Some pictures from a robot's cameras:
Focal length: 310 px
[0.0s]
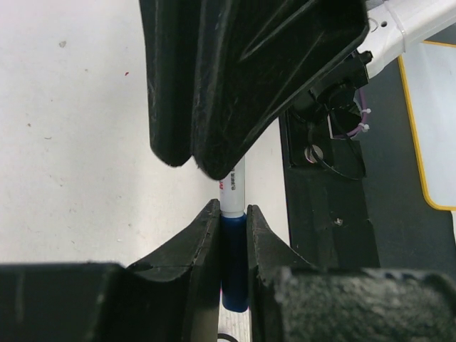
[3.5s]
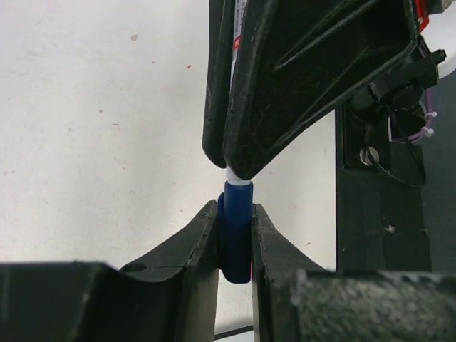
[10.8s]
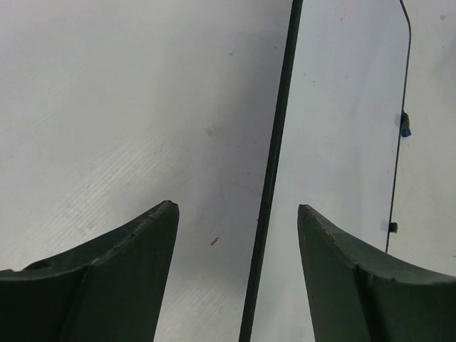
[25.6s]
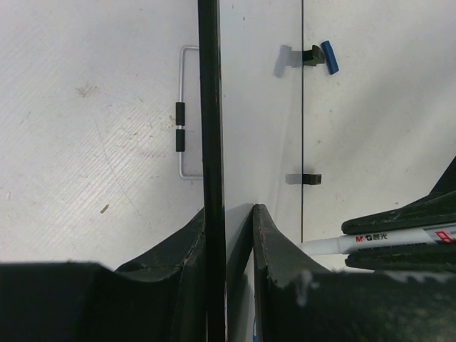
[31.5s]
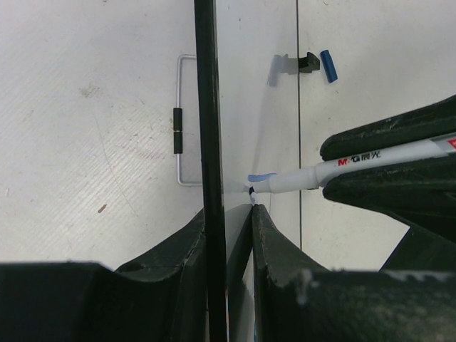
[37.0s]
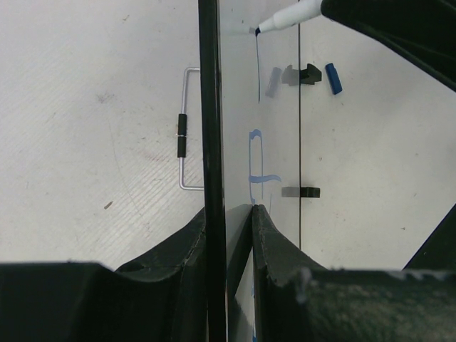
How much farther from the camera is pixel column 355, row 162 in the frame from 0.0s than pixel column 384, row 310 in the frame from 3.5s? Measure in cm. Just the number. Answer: 44.5
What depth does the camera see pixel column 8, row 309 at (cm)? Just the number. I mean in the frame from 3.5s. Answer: 3.2
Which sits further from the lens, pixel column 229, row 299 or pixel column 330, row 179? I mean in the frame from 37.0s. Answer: pixel column 330, row 179
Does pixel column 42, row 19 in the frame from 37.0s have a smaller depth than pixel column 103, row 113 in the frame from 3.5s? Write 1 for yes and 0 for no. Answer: 1
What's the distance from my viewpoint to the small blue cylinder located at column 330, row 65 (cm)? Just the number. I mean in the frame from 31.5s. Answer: 39.4
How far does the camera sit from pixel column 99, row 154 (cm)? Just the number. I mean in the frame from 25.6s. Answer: 34.7
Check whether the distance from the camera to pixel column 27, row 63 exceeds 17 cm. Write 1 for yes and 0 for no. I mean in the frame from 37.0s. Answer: 1
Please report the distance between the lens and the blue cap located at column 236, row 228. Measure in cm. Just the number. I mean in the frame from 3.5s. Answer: 11.9
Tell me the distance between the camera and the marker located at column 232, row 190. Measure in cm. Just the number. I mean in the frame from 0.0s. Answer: 11.7
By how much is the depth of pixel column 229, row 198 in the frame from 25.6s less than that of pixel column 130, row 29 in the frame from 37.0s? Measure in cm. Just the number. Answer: 28.2
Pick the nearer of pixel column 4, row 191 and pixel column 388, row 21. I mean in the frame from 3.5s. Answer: pixel column 388, row 21
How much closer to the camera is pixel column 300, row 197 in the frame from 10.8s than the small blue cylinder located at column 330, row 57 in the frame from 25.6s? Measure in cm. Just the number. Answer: 17.8
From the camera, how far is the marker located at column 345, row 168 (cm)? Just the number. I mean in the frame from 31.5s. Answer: 11.0
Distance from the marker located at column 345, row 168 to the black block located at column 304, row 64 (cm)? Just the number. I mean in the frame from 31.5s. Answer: 29.0
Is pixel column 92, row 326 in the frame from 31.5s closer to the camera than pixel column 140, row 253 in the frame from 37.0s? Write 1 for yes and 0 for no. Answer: 1
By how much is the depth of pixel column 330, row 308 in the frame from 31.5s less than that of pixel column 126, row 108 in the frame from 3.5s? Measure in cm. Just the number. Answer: 41.0
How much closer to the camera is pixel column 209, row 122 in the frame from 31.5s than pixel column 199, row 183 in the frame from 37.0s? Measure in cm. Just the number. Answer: 29.2
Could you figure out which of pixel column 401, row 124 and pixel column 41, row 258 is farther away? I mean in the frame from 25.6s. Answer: pixel column 401, row 124
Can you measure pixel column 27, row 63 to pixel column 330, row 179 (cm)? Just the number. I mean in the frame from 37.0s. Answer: 39.8
